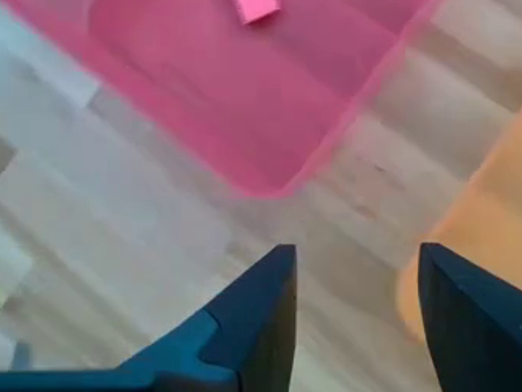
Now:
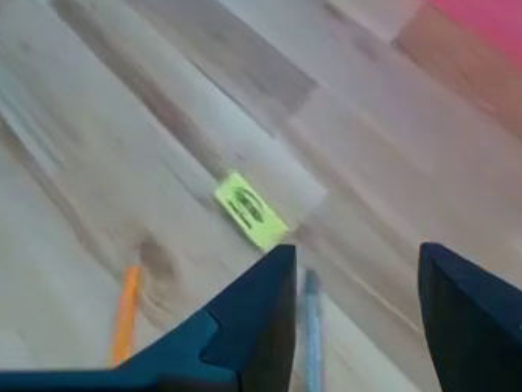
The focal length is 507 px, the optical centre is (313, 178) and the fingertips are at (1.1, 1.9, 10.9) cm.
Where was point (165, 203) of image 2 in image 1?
out of view
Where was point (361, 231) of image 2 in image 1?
[69, 298]
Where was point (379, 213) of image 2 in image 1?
[85, 279]
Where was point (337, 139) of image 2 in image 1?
[40, 207]
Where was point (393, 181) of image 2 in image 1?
[96, 246]
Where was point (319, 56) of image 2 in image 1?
[16, 121]
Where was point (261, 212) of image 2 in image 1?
out of view
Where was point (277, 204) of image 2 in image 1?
out of view
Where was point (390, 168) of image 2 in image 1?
[92, 233]
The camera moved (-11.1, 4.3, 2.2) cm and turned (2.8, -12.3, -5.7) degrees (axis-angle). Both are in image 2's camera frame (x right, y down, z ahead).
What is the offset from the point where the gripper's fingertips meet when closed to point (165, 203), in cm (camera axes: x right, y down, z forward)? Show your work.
Same point in image 1: out of view, so can't triangulate
Depth ~ 33.2 cm
Right of the camera = (x - centre x) * depth / focal length = (165 - 313) * 33.2 / 507 = -9.7 cm
Down from the camera = (y - centre y) * depth / focal length = (203 - 178) * 33.2 / 507 = 1.6 cm
From the fingertips = (right, down, depth) - fingertips = (-9.7, 1.6, 33.2) - (1.1, 1.9, 10.9) = (-10.8, -0.3, 22.3) cm
Between the fingers? no
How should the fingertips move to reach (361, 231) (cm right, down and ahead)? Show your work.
Same point in image 1: (69, 298)
Lens distortion: small
With the camera's turn undone = (69, 298) rotated by (-2.8, 12.3, 5.7) degrees = (179, 296)
Disparity in x = 179 - 361 = -182 px
Pixels from centre = 179 - 313 = -134 px
Depth = (focal length * move right - pixels from centre * move ahead) / disparity = (507 * (-11.1) - (-134) * 2.2) / (-182) = (-5627.7 - (-294.8)) / (-182) = -5332.9 / (-182) = 29.3 cm
Right of the camera = (x - centre x) * depth / focal length = (361 - 313) * 29.3 / 507 = 2.8 cm
Down from the camera = (y - centre y) * depth / focal length = (231 - 178) * 29.3 / 507 = 3.1 cm
From the fingertips = (right, down, depth) - fingertips = (2.8, 3.1, 29.3) - (1.1, 1.9, 10.9) = (1.7, 1.2, 18.4) cm
Between the fingers? no
